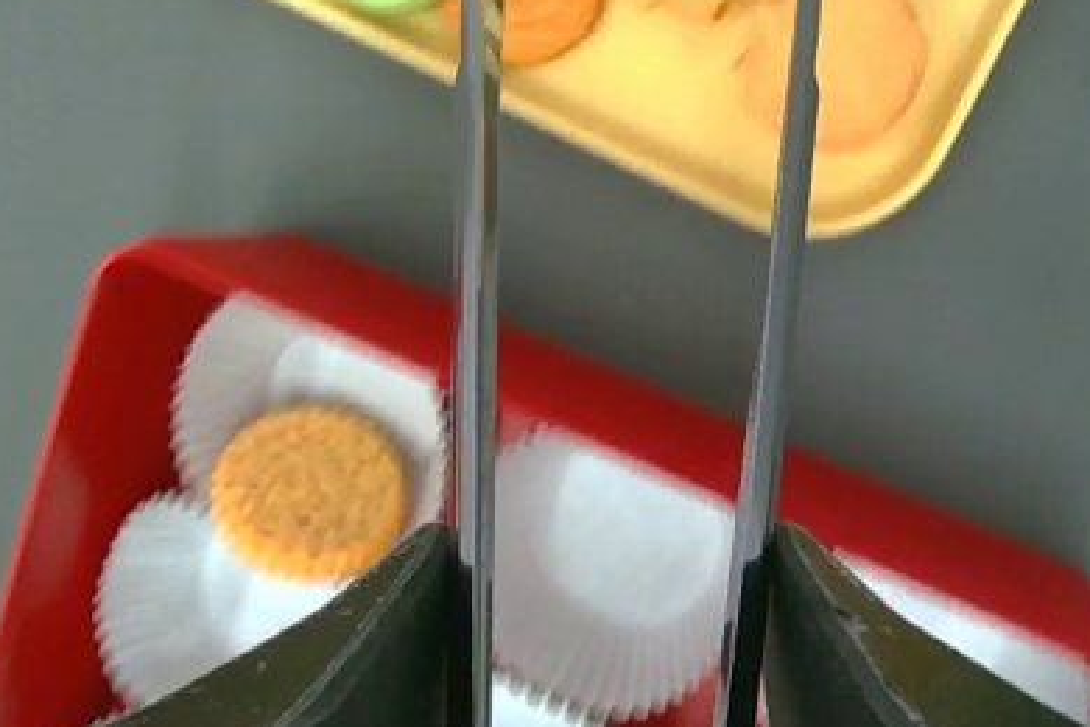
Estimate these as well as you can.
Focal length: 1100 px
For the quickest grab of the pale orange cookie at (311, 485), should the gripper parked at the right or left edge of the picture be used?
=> Left
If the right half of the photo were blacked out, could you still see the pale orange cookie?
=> Yes
